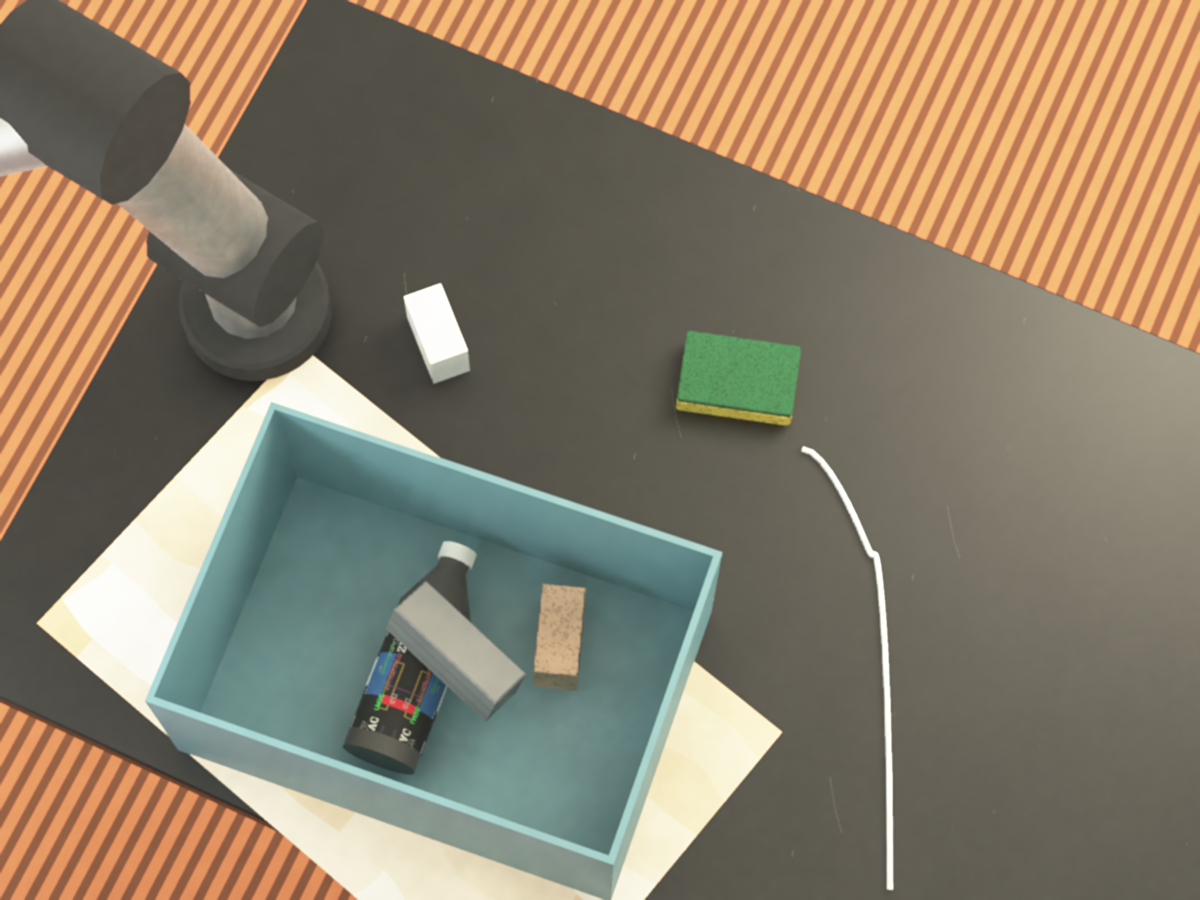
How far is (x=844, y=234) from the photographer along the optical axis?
2219mm

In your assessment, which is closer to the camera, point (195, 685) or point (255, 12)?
point (195, 685)

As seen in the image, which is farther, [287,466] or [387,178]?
[387,178]

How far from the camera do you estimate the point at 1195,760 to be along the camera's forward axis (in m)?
2.060

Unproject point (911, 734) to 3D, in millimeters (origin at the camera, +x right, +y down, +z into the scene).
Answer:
(260, 237, 2066)

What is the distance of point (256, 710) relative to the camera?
2.064m

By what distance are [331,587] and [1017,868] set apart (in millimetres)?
617

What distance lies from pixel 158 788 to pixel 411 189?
1.003 meters

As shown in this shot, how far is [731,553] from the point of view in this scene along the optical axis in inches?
83.37

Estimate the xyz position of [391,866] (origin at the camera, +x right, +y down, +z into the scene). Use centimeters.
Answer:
(-17.0, 34.0, 202.4)

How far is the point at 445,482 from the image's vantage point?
2.000 m

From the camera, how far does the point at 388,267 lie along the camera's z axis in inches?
86.80

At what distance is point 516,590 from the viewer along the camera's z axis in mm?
2101

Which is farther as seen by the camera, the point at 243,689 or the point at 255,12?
the point at 255,12

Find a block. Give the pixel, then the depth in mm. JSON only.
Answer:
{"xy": [455, 651], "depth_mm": 1975}

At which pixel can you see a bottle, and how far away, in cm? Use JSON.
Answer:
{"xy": [407, 682], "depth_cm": 200.9}

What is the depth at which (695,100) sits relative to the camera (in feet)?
10.612

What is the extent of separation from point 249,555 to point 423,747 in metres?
0.216

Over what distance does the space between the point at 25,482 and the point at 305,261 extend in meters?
1.117
